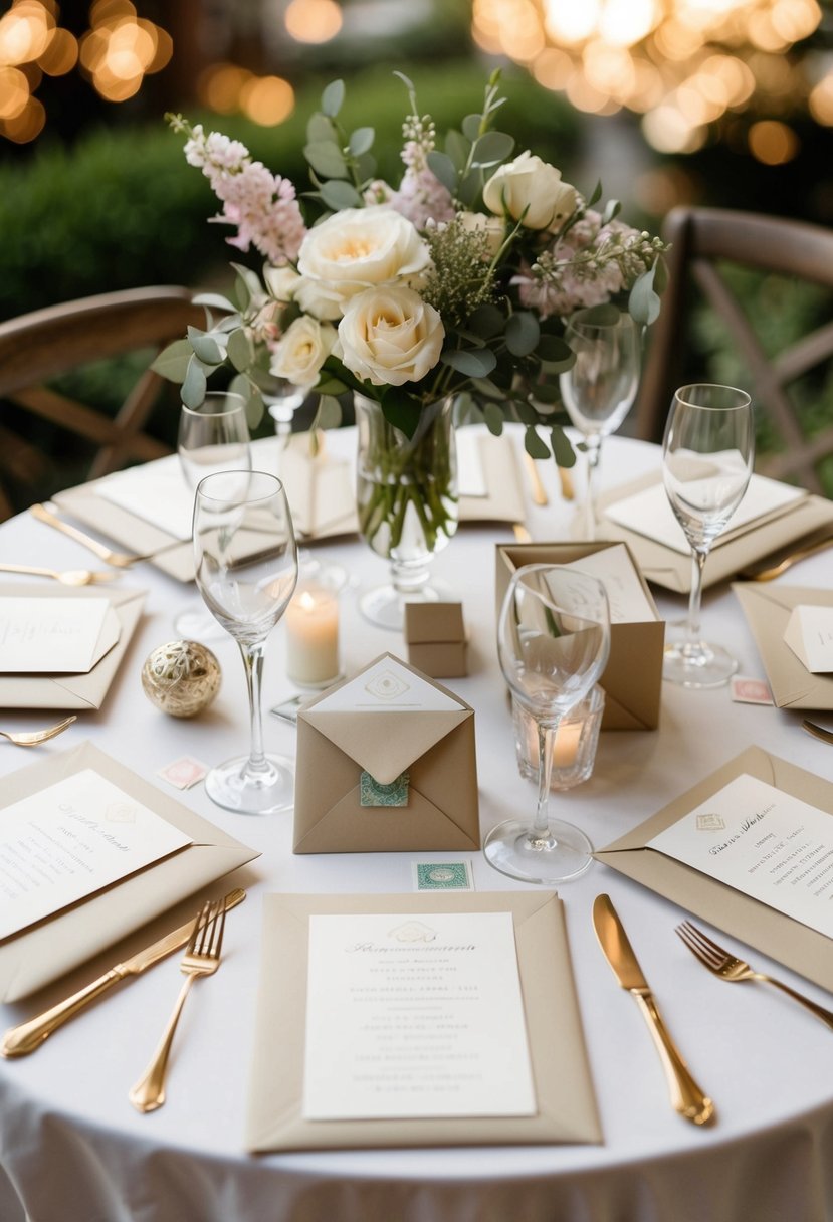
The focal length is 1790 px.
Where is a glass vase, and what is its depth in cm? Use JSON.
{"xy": [406, 502], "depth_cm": 129.9}
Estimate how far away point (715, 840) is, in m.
1.085
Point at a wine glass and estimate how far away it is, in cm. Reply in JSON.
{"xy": [245, 612], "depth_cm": 109.1}
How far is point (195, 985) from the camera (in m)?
0.984
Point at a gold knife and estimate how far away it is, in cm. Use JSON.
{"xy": [649, 1008], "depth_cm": 96.7}
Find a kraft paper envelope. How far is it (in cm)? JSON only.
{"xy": [539, 1008], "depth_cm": 95.9}
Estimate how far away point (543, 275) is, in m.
1.200
